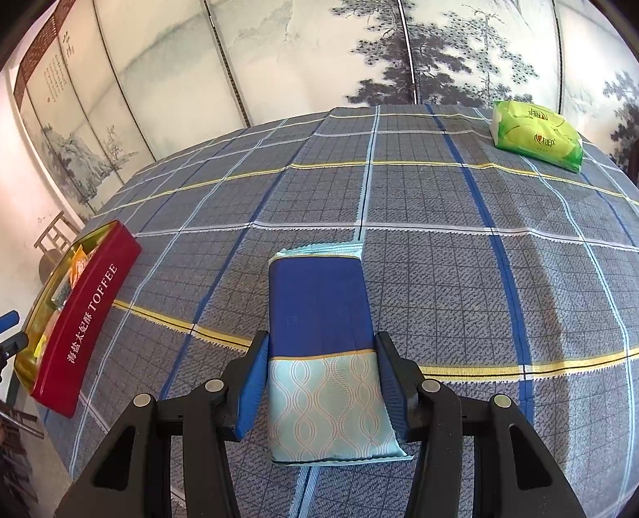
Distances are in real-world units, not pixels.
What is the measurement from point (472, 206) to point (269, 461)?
228mm

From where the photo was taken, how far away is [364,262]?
6.60 inches

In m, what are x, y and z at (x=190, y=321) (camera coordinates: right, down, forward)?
(-0.095, 0.045, 0.166)

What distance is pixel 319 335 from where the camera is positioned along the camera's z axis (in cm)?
10.8

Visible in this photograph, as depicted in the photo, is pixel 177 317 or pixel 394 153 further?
pixel 394 153

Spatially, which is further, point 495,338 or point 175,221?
point 175,221

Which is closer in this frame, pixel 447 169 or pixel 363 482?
pixel 363 482

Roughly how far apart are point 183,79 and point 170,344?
84.3 cm

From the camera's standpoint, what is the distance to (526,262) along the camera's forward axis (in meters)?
0.132

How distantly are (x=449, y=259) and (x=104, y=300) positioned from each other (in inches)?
12.73

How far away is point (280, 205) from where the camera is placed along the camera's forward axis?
242 mm

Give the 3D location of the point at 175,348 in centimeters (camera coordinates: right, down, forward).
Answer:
(-10.2, 6.2, 15.1)

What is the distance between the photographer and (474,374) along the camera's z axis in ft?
0.325

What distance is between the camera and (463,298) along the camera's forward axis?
5.11 inches

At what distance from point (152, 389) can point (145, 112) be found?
1.016 metres

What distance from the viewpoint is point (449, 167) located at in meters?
0.229

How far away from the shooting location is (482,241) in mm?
155
